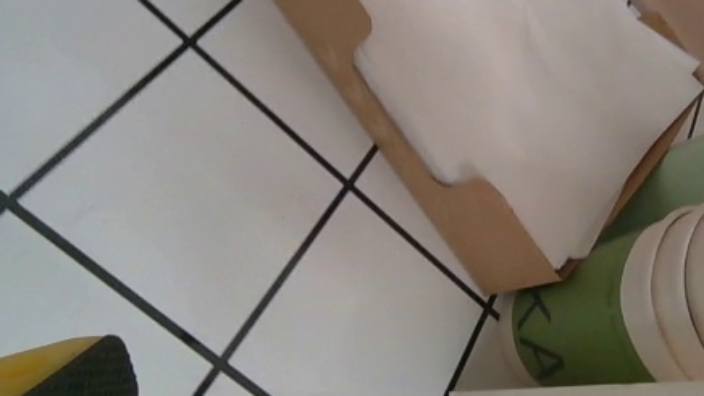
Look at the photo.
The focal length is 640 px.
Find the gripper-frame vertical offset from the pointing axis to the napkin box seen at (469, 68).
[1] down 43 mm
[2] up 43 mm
[1] down 43 mm

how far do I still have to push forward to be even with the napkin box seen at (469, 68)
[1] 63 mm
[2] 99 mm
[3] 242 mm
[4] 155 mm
[3] 242 mm

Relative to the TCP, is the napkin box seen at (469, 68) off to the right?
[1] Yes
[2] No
[1] Yes

